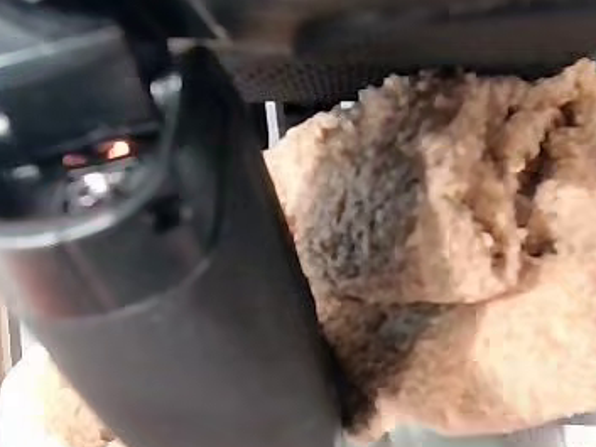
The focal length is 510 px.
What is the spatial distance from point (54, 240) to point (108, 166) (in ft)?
0.035

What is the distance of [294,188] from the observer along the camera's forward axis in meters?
0.095

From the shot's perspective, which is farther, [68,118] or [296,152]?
[296,152]

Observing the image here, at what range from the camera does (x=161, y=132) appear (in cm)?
6.0

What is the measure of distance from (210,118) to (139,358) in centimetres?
3.2

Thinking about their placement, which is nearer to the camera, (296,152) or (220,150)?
(220,150)

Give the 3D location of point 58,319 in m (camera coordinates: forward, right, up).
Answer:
(0.062, -0.028, -0.011)

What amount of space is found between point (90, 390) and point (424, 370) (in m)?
0.049

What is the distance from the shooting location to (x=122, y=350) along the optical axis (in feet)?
0.213

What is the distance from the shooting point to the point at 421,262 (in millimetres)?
77

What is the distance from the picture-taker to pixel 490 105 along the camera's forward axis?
0.074 m

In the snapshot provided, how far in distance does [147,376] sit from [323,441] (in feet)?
0.105

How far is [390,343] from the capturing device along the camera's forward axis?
8.4 centimetres

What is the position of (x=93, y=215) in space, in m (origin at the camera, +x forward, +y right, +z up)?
(0.057, -0.022, 0.001)

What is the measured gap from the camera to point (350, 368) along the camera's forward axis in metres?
0.086

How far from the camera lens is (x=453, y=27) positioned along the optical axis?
0.197 feet

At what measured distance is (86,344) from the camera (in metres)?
0.064

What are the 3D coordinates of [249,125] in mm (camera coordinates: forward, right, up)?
(66, -6, 13)

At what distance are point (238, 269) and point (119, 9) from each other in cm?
3.2
